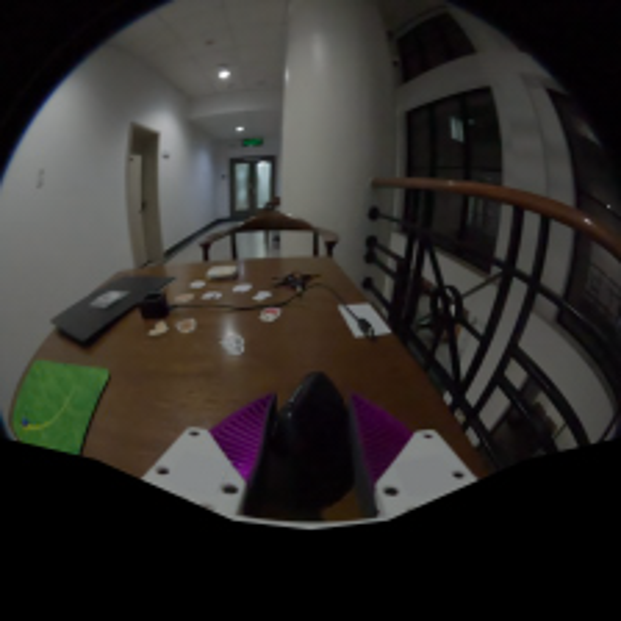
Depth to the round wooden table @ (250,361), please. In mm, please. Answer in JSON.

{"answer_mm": 287}

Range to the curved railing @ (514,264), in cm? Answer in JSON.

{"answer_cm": 46.7}

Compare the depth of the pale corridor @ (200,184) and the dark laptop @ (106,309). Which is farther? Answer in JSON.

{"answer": "pale corridor"}

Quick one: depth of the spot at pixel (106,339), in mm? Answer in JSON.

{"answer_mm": 296}

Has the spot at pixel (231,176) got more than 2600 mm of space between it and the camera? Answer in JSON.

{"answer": true}

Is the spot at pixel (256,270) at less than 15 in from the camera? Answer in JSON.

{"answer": false}

